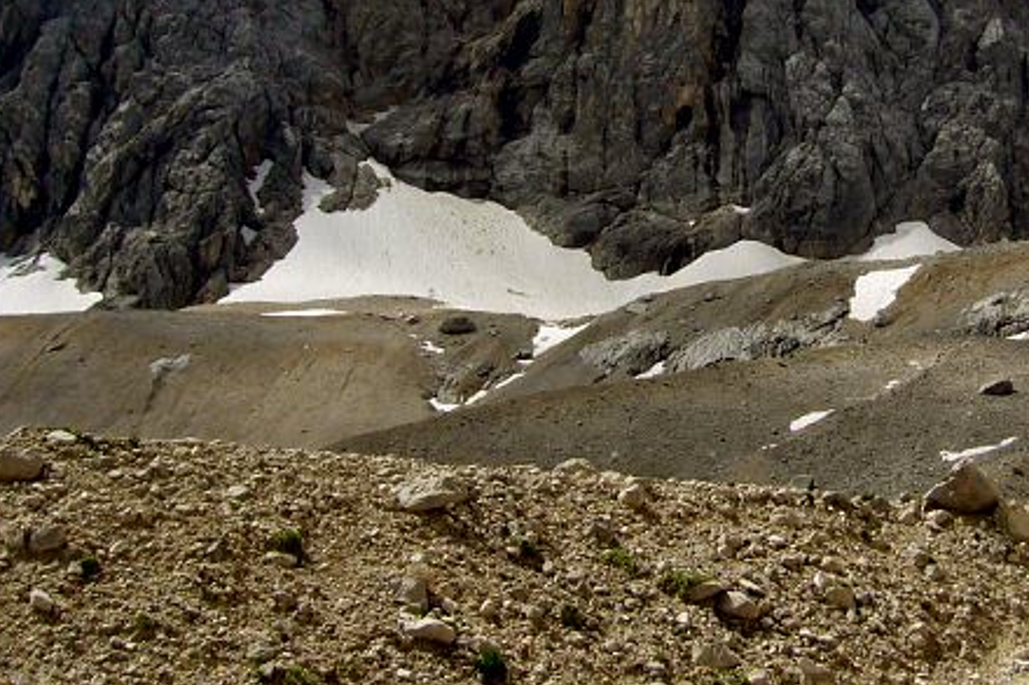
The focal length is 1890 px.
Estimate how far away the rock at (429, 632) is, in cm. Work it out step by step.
Edges: (400, 626), (457, 635)
True size ≈ 27.2 cm
Size in pixels = √((457 - 400)² + (635 - 626)²) = 58 px
Depth = focal length · true size / size in pixels = 1890 · 27.2 / 58 = 886.3 cm
